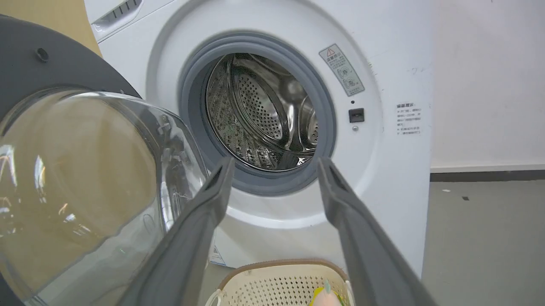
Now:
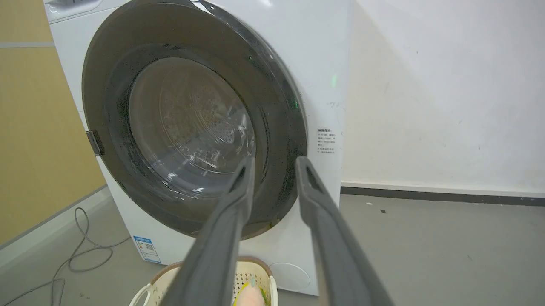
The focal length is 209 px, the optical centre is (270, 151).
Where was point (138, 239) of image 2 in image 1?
hidden
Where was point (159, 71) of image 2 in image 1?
[204, 70]
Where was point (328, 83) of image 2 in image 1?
[407, 44]
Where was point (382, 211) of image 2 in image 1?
[464, 198]
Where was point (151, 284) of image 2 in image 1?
[221, 290]
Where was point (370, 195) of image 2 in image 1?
[445, 180]
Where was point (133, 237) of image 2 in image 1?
hidden
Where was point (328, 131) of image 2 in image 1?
[411, 106]
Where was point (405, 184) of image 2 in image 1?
[490, 163]
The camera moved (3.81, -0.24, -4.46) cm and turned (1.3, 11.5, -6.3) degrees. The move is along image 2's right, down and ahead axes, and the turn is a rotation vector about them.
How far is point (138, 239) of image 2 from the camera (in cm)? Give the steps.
Match in image 1: hidden, so can't triangulate
Depth ~ 64.2 cm
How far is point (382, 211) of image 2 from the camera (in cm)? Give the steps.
Match in image 1: (464, 198)
Lens distortion: too large to triangulate
Depth ~ 87.0 cm
